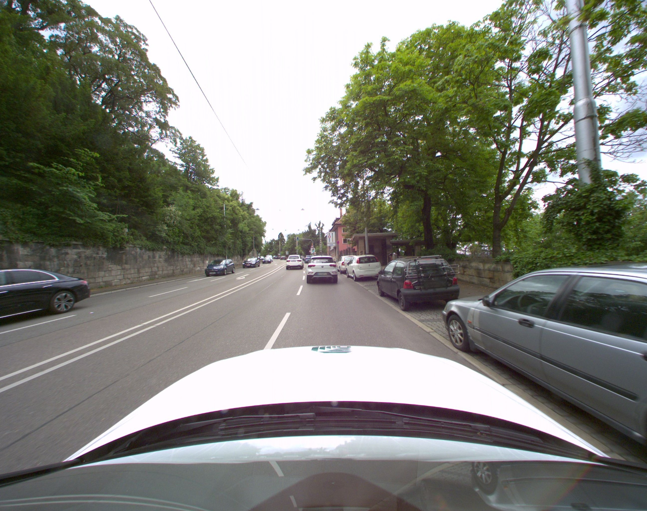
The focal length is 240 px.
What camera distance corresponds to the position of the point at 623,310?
6.80 ft

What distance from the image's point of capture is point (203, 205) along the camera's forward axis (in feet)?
84.2

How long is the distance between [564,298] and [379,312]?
15.0 feet

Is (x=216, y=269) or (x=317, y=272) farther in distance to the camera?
(x=216, y=269)

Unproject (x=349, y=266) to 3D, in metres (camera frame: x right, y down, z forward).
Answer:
(1.38, 0.77, 15.87)

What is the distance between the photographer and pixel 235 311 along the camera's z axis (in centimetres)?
699

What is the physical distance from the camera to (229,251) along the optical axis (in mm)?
34976

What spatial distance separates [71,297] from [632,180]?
58.8 ft

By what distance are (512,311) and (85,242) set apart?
17.3 meters

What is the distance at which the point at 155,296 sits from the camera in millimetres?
10651

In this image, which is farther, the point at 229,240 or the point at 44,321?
the point at 229,240

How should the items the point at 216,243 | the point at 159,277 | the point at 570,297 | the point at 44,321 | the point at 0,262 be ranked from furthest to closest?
the point at 216,243
the point at 159,277
the point at 0,262
the point at 44,321
the point at 570,297

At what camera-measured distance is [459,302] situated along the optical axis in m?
3.83

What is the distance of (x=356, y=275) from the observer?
1389 cm

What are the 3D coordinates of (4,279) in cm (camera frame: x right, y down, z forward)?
(-952, 74, 712)

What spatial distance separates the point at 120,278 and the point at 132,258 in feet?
5.30

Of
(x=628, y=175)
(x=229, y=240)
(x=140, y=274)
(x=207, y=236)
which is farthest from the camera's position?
(x=229, y=240)

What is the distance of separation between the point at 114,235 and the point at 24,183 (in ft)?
15.1

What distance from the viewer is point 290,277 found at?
57.1ft

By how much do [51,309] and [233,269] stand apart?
55.0ft

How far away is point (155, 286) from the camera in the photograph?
14749mm

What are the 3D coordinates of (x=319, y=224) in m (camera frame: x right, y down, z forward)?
(-2.62, -9.24, 77.41)

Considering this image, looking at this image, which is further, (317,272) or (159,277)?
(159,277)
